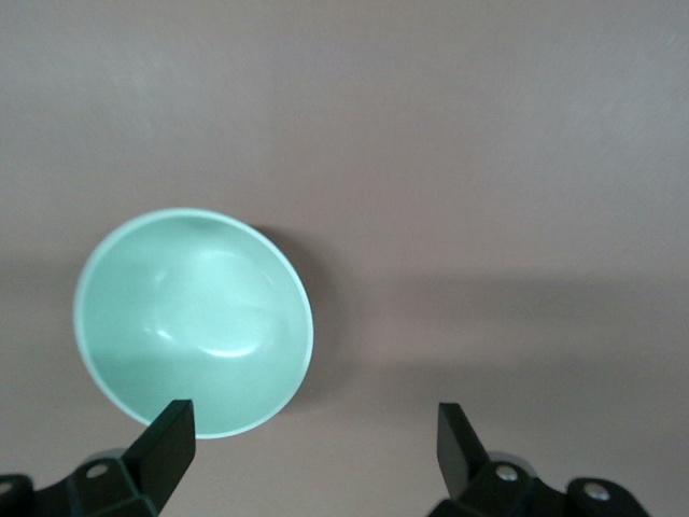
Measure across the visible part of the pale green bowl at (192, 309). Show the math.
Physical size ≈ 14.0 cm
Edges: (77, 291), (310, 352)
Size in the image = √((310 - 77)² + (352 - 291)²) = 241 px
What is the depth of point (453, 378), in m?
0.29
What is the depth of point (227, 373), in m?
0.28
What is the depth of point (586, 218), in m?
0.27
